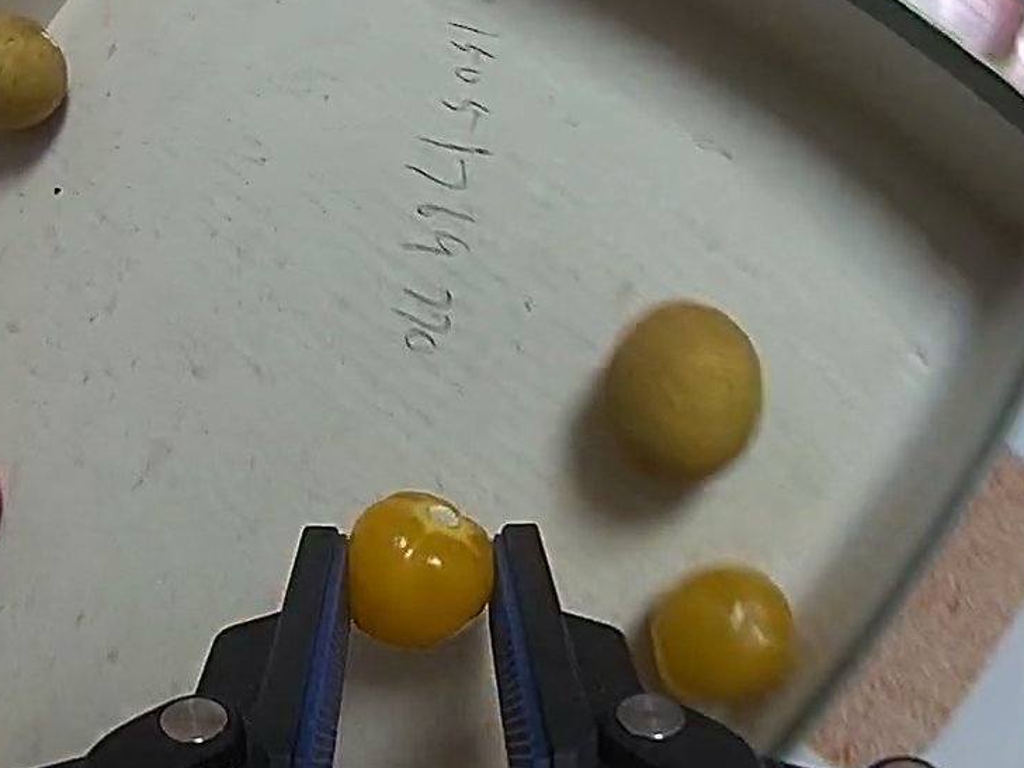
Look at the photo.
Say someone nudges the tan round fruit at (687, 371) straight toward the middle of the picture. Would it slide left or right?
left
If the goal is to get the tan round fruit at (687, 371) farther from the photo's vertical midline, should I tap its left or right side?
left
